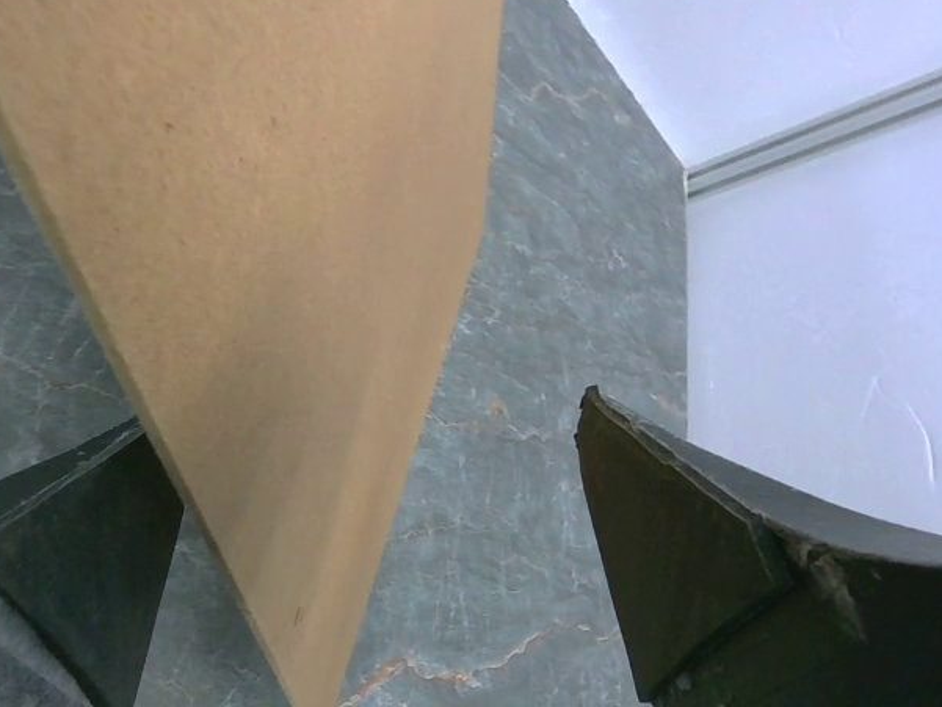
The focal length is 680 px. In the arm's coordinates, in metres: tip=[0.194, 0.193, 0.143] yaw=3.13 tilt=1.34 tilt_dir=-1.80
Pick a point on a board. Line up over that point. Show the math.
Board: pixel (166, 151)
Going straight down, the gripper lands at: (127, 477)
Gap right in the image ≈ -0.071 m, after correcting for the viewing angle (in raw pixels, the point is right of the landing spot)
Gap up in the image ≈ 0.013 m
Image right, in the arm's axes = (cos(yaw), sin(yaw)) = (cos(3.13), sin(3.13)) = (-1.000, 0.012)
Image up, in the arm's axes = (-sin(yaw), cos(yaw)) = (-0.012, -1.000)
Move = gap right × image right + gap up × image up = -0.071 × (-1.000, 0.012) + 0.013 × (-0.012, -1.000) = (0.071, -0.014) m
Target = tip + move = (0.194, 0.193) + (0.071, -0.014) = (0.265, 0.179) m
Length of the move = √(0.071² + (-0.014)²) = 0.072 m
Lined up before moving (within 0.02 m)? 0.072 ≥ 0.02, so no
